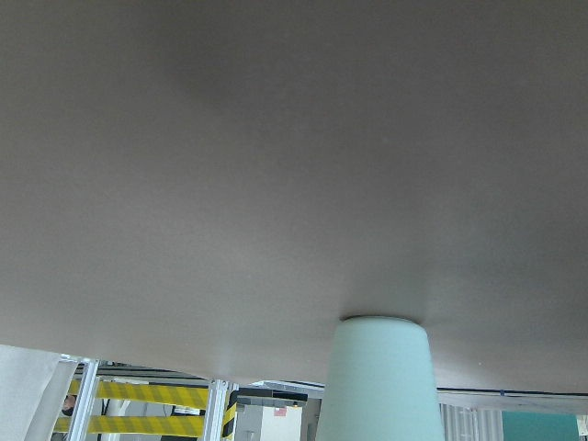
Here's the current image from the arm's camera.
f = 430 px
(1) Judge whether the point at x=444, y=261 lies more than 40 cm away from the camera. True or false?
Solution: false
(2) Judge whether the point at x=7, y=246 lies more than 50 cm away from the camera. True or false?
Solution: false
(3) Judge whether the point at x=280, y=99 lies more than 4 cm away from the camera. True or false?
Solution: true
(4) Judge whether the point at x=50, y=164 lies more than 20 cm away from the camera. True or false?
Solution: false
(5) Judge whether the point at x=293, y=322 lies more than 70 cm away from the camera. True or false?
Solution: false
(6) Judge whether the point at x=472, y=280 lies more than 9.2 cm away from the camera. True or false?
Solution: true
